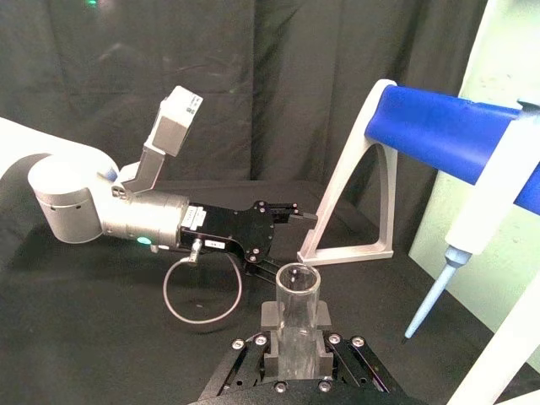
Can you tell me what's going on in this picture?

A gripper in the foreground holds a clear container, with a white robot arm on the left and a pipette with a pale blue tip on the right, next to a blue bar on a white stand.

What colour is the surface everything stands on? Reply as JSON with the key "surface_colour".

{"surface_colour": "black"}

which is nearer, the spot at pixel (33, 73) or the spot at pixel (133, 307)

The spot at pixel (133, 307), by the look of it.

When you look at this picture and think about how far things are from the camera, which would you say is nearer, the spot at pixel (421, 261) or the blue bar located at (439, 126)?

The blue bar located at (439, 126) is closest.

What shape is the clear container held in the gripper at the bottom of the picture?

It is a tall, narrow cylinder with an open round top.

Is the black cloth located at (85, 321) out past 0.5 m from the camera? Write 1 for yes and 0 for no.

0

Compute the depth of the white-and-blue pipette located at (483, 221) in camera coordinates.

Estimated at 0.254 m.

